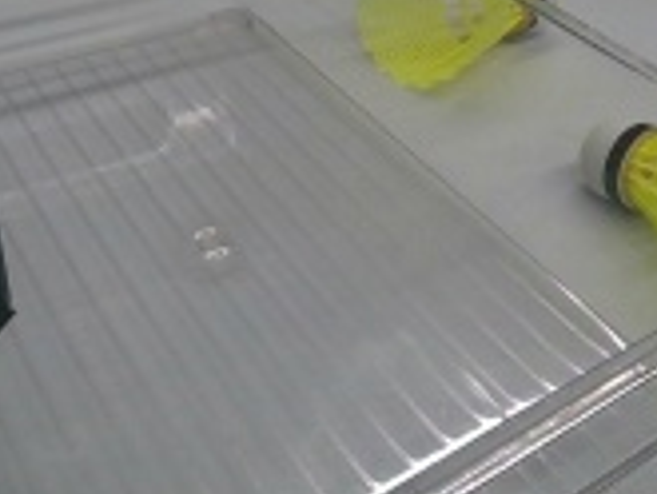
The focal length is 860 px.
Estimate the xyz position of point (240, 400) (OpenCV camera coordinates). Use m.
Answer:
(-0.020, 0.036, 0.211)

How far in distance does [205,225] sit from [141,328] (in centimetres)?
4.2

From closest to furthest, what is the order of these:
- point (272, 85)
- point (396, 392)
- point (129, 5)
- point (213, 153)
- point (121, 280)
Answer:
point (396, 392)
point (121, 280)
point (213, 153)
point (272, 85)
point (129, 5)

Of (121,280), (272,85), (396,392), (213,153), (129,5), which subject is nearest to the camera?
(396,392)

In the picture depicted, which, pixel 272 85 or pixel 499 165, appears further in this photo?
pixel 272 85

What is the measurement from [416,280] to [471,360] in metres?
0.03

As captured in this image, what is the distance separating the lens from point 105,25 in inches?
13.40

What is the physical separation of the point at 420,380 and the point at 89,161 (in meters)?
0.13

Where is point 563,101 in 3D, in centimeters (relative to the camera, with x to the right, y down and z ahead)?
(6.3, -3.9, 22.4)

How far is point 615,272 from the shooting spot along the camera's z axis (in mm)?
248

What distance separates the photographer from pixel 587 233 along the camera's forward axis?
0.26 meters

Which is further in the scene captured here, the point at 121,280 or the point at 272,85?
the point at 272,85

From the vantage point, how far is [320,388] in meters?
0.21

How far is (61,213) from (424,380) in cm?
11.8

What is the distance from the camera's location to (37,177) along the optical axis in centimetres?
26.9

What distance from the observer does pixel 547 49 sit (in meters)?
0.22

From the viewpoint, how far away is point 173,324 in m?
0.23

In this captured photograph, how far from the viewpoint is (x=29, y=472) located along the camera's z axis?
0.20 meters

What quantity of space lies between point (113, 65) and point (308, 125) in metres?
0.08

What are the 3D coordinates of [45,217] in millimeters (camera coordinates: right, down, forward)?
(-81, -9, 256)

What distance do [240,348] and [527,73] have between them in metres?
0.11

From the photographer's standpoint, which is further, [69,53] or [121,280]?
[69,53]

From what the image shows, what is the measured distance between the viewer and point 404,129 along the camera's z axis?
29.6 cm
